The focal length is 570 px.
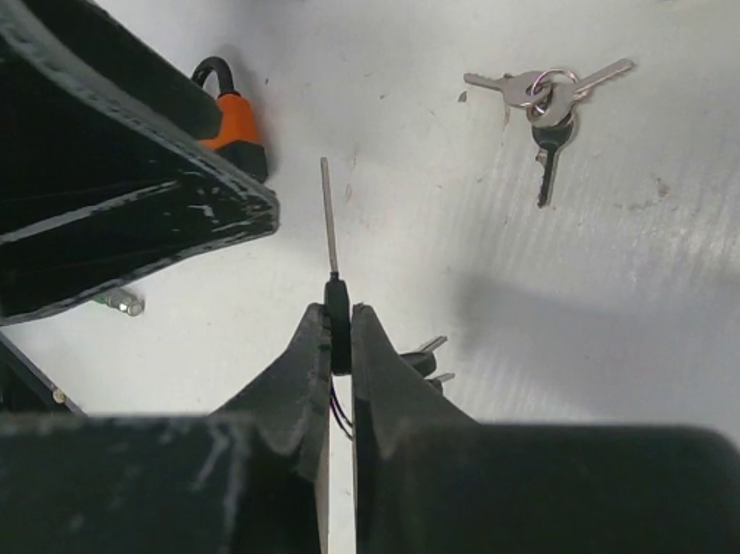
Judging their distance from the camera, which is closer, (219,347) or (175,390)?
(219,347)

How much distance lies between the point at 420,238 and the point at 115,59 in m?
0.127

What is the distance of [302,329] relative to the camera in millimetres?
123

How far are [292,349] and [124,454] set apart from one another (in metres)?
0.077

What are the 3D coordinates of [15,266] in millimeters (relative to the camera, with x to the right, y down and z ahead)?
(-85, -2, 134)

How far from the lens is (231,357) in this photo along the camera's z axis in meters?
0.281

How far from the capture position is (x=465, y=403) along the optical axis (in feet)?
0.668

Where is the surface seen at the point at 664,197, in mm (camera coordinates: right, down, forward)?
(83, -22, 162)

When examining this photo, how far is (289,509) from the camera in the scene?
0.169ft

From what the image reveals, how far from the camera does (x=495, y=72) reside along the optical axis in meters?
0.191

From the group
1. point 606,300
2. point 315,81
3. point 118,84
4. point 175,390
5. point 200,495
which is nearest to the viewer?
point 200,495

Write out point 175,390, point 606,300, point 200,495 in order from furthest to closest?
point 175,390 > point 606,300 > point 200,495

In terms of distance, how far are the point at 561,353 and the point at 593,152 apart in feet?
0.206

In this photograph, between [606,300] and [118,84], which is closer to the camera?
[606,300]

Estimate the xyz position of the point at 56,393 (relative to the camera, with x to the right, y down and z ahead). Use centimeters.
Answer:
(-22.4, 8.3, 40.2)

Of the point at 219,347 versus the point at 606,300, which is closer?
the point at 606,300

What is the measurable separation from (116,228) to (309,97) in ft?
0.404

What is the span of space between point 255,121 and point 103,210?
5.36 inches

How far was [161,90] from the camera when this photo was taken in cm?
20.9

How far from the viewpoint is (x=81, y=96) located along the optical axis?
12.2cm

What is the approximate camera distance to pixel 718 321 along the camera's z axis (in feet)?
0.511

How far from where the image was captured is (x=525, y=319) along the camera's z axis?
0.189 metres

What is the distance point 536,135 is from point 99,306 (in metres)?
0.296
